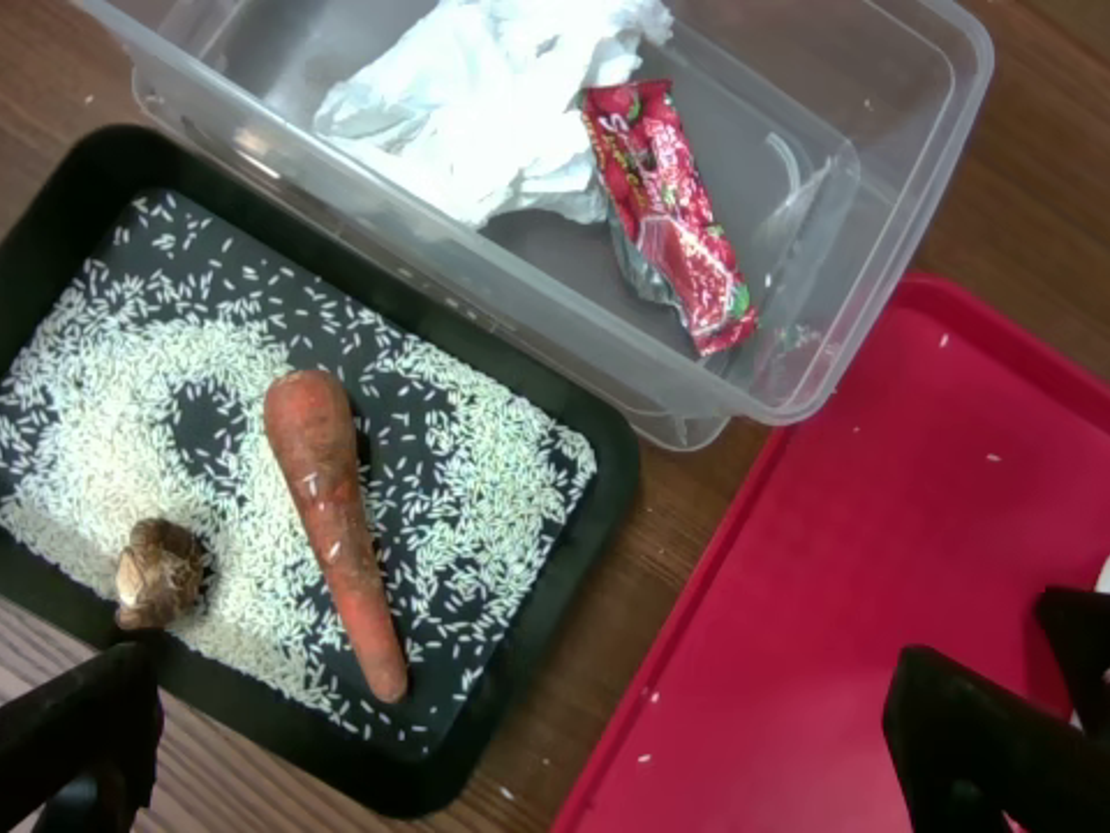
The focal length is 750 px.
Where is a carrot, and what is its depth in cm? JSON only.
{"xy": [308, 417], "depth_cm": 30.5}
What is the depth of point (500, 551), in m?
0.344
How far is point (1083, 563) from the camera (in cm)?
37.9
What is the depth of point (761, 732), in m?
0.350
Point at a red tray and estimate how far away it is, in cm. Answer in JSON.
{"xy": [977, 470], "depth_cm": 37.7}
